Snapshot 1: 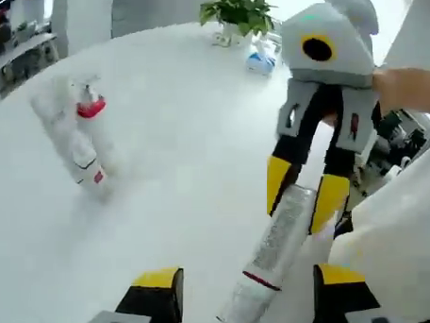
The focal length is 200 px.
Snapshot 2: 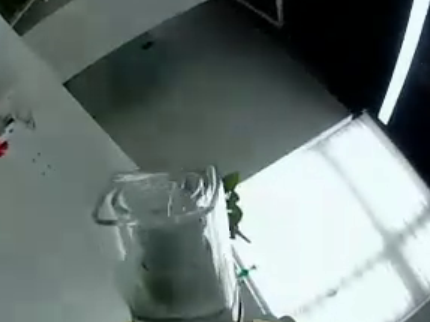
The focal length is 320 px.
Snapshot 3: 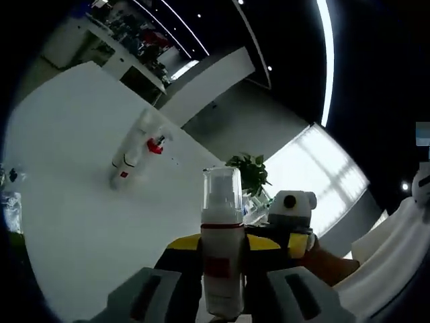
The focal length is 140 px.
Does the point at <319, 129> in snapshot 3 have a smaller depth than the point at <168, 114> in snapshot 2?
yes
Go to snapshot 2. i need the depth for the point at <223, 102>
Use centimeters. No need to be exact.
about 301 cm
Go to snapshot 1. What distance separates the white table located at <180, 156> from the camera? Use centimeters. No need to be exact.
about 35 cm
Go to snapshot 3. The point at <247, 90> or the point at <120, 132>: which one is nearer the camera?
the point at <120, 132>
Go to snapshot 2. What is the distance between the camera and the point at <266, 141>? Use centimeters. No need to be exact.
about 278 cm
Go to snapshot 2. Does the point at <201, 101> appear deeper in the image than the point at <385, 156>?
yes
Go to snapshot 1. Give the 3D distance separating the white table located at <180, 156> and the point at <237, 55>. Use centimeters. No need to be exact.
about 68 cm
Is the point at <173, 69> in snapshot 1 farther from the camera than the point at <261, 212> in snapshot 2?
no
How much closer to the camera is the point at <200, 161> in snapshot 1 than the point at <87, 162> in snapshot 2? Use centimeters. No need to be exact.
53 cm
